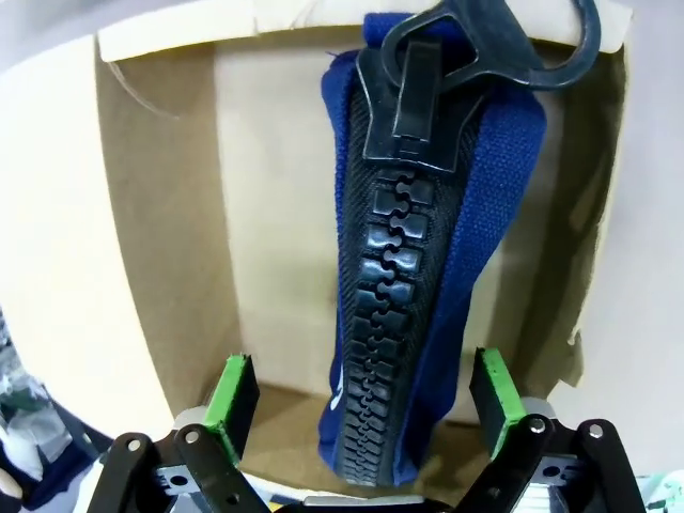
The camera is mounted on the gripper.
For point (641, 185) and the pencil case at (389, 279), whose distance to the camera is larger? point (641, 185)
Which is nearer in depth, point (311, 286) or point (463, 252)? point (463, 252)
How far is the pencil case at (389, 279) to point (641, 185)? around 0.156 m
